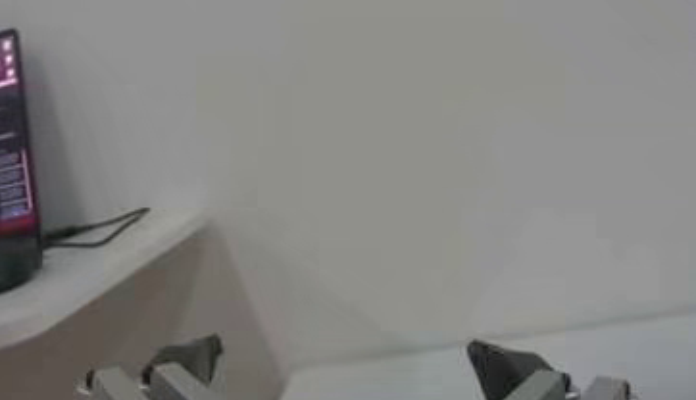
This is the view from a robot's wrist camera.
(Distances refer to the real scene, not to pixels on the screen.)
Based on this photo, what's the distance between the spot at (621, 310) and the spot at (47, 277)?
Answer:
57.2 cm
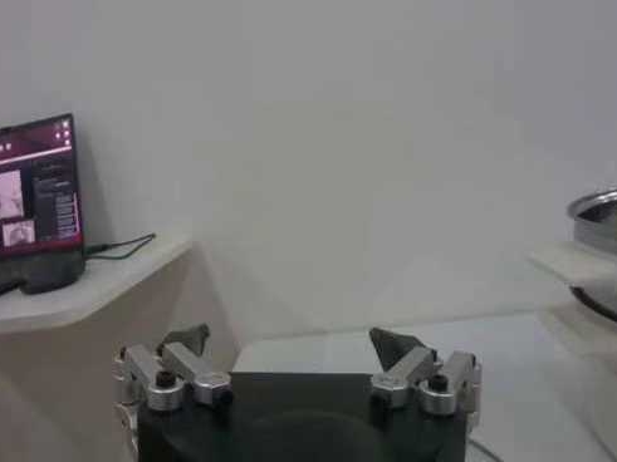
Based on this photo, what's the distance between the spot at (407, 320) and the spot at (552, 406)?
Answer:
27.2 cm
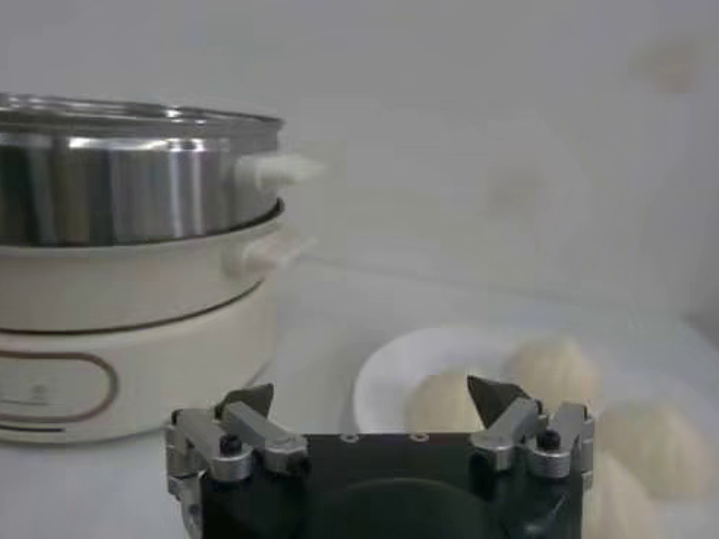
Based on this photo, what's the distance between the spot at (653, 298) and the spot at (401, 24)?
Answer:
50.0 cm
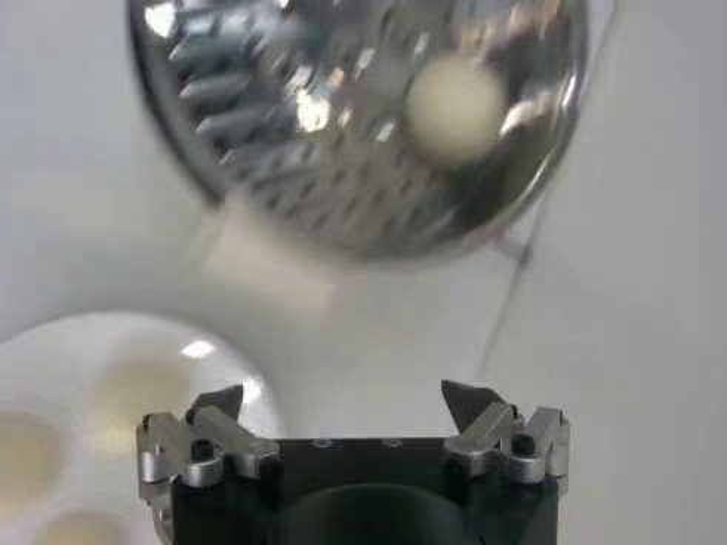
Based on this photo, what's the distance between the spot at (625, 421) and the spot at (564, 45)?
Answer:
55.2 cm
